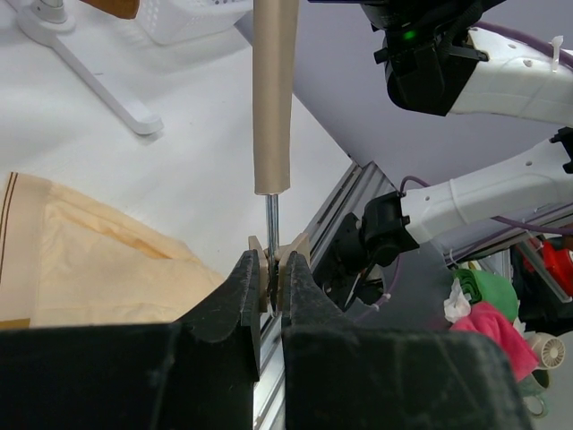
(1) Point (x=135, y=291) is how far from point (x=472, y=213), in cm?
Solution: Around 40.5 centimetres
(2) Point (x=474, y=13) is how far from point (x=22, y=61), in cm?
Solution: Around 46.8 centimetres
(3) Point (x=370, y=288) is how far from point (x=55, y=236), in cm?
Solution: Around 45.4 centimetres
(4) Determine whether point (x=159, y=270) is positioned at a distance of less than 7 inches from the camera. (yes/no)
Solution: No
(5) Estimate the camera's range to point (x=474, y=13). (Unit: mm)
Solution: Around 264 millimetres
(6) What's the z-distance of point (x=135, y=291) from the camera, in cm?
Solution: Around 36.5 centimetres
